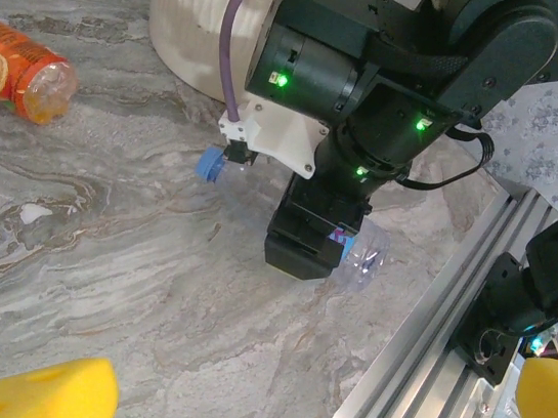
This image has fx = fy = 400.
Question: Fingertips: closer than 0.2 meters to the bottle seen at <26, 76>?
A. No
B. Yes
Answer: A

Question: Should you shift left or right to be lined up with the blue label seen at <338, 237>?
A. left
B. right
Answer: B

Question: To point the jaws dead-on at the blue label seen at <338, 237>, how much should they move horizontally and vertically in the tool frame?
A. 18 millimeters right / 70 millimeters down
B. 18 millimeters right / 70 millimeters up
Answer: A

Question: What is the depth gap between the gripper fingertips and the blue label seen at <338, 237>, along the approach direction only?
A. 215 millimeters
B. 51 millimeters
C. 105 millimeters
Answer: A

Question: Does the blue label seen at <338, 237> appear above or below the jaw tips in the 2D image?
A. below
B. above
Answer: B

